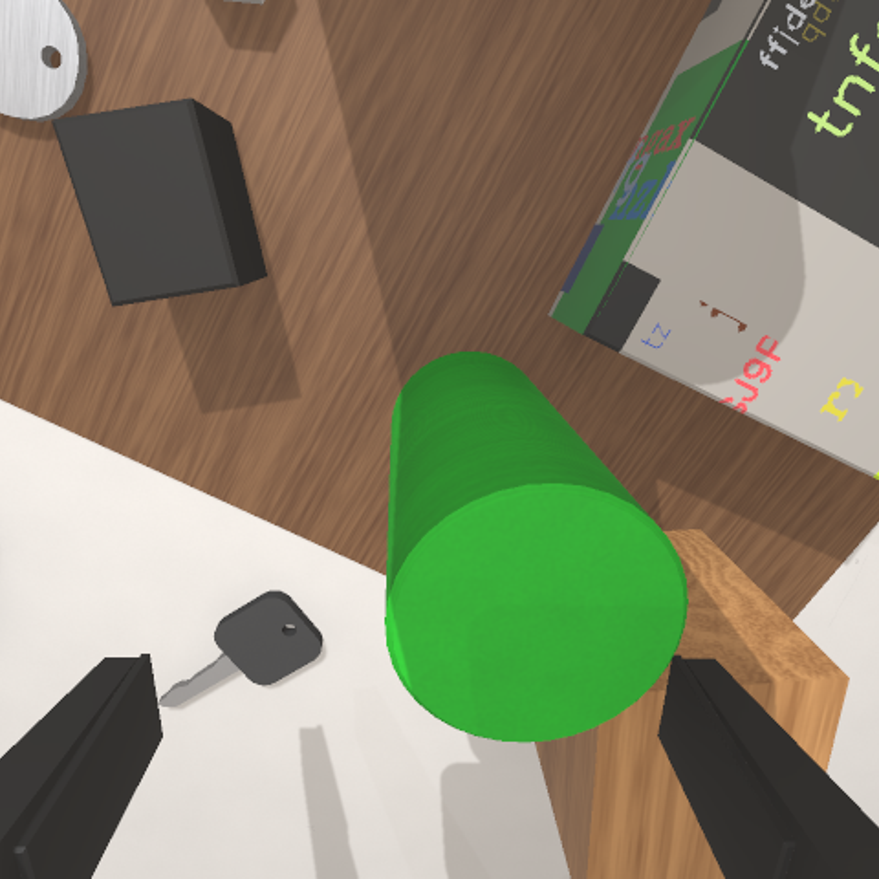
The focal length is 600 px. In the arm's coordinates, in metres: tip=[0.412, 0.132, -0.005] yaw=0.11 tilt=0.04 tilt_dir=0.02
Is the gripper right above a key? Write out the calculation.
Key: pixel (255, 645)
Spot straight below the gripper: (407, 511)
Gap right in the picture ≈ -0.043 m
Gap up in the picture ≈ -0.041 m
Picture right, in the arm's axes = (cos(yaw), sin(yaw)) = (cos(0.11), sin(0.11)) = (0.994, 0.110)
Picture up, in the arm's axes = (-sin(yaw), cos(yaw)) = (-0.110, 0.994)
Move = gap right × picture right + gap up × picture up = -0.043 × (0.994, 0.110) + (-0.041) × (-0.110, 0.994) = (-0.038, -0.045) m
Target = tip + move = (0.412, 0.132) + (-0.038, -0.045) = (0.374, 0.087) m
Length of the move = √((-0.038)² + (-0.045)²) = 0.059 m
Lined up (within 0.02 m)? 0.059 ≥ 0.02, so no
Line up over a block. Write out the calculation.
Block: pixel (162, 200)
Spot straight below the gripper: (407, 511)
Gap right in the picture ≈ -0.045 m
Gap up in the picture ≈ 0.076 m
Picture right, in the arm's axes = (cos(yaw), sin(yaw)) = (cos(0.11), sin(0.11)) = (0.994, 0.110)
Picture up, in the arm's axes = (-sin(yaw), cos(yaw)) = (-0.110, 0.994)
Move = gap right × picture right + gap up × picture up = -0.045 × (0.994, 0.110) + 0.076 × (-0.110, 0.994) = (-0.053, 0.071) m
Target = tip + move = (0.412, 0.132) + (-0.053, 0.071) = (0.359, 0.203) m
Length of the move = √((-0.053)² + 0.071²) = 0.089 m
Already lined up (within 0.02 m)? 0.089 ≥ 0.02, so no
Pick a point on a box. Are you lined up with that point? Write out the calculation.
Box: pixel (828, 227)
Spot straight below the gripper: (407, 511)
Gap right in the picture ≈ 0.079 m
Gap up in the picture ≈ 0.074 m
Picture right, in the arm's axes = (cos(yaw), sin(yaw)) = (cos(0.11), sin(0.11)) = (0.994, 0.110)
Picture up, in the arm's axes = (-sin(yaw), cos(yaw)) = (-0.110, 0.994)
Move = gap right × picture right + gap up × picture up = 0.079 × (0.994, 0.110) + 0.074 × (-0.110, 0.994) = (0.070, 0.082) m
Target = tip + move = (0.412, 0.132) + (0.070, 0.082) = (0.482, 0.214) m
Length of the move = √(0.070² + 0.082²) = 0.108 m
Lined up (within 0.02 m)? 0.108 ≥ 0.02, so no
